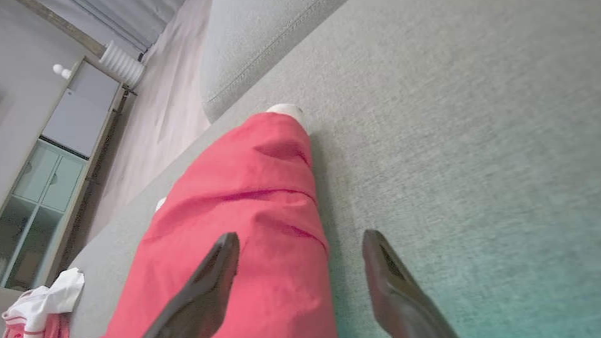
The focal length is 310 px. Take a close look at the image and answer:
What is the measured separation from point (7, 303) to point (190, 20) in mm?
2413

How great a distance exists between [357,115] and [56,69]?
10.852 feet

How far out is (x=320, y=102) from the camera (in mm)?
221

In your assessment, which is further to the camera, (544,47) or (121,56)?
(121,56)

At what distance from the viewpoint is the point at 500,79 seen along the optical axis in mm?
141

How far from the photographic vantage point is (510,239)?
0.106m

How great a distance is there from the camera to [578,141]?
0.356 feet

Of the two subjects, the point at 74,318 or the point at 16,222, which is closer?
the point at 74,318

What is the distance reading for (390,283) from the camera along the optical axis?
3.23 inches

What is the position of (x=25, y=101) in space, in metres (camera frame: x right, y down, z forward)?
(-2.169, -0.538, 2.437)

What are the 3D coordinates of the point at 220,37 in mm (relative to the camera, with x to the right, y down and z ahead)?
(-141, -227, 575)

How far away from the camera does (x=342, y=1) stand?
0.437m

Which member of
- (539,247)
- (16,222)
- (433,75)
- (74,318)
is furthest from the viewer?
(16,222)

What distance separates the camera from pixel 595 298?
0.277 ft

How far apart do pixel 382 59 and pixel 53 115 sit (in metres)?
2.684

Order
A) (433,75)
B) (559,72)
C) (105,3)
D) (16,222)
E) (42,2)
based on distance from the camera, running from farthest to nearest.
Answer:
1. (105,3)
2. (42,2)
3. (16,222)
4. (433,75)
5. (559,72)

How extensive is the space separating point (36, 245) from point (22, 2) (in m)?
2.120

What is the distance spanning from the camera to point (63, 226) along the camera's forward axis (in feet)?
6.104

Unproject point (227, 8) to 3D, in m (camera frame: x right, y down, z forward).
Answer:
(-0.135, -0.295, 0.614)

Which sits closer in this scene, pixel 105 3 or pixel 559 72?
pixel 559 72

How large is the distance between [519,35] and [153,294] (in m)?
0.218

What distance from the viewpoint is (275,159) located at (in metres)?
0.156

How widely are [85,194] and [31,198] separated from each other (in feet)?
2.136
